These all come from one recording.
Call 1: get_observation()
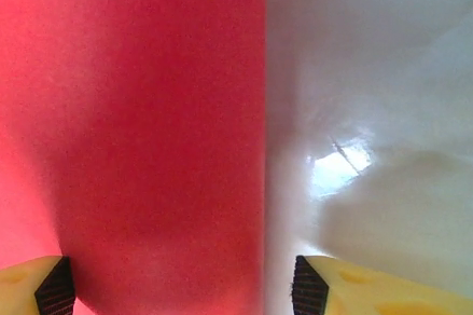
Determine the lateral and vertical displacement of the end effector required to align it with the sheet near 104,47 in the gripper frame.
1.4 cm left; 5.1 cm up
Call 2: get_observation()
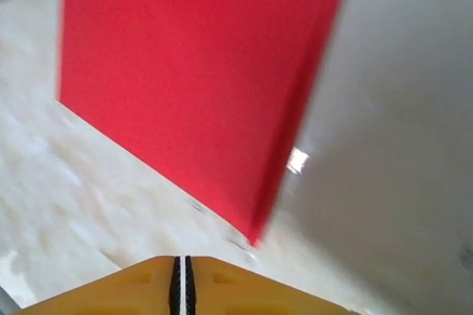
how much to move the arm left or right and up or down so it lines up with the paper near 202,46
0.5 cm right; 4.1 cm up
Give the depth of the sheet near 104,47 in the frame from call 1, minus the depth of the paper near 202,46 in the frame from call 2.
-3.6 cm
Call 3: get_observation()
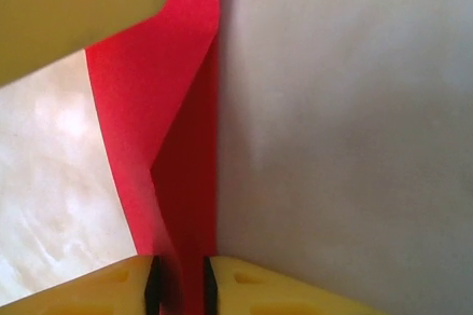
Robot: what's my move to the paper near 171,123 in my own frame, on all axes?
0.3 cm left; 3.2 cm up; 1.2 cm forward
